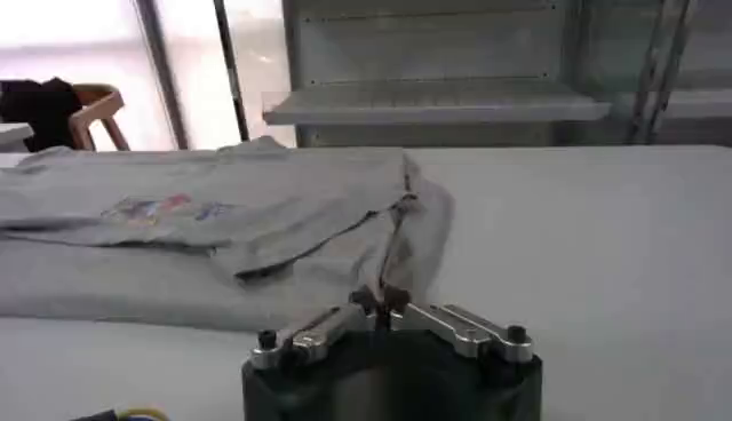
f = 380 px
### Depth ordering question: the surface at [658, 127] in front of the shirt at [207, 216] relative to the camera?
Nope.

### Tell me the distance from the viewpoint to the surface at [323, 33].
Depth: 1.298 m.

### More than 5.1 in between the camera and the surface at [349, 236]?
Yep.

